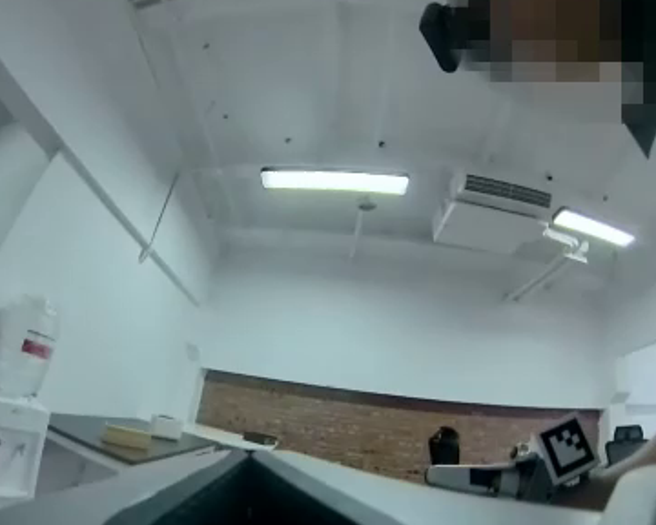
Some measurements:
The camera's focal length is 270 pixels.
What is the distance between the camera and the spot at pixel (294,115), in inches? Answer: 94.3 inches
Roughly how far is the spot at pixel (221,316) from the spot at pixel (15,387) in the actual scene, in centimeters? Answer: 250.2 centimeters
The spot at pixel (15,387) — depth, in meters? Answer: 0.567 meters
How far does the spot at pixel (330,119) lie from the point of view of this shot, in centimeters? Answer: 243.0 centimeters
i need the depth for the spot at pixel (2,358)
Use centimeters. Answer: 55.7 centimeters
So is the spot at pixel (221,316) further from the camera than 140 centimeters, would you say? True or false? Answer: true
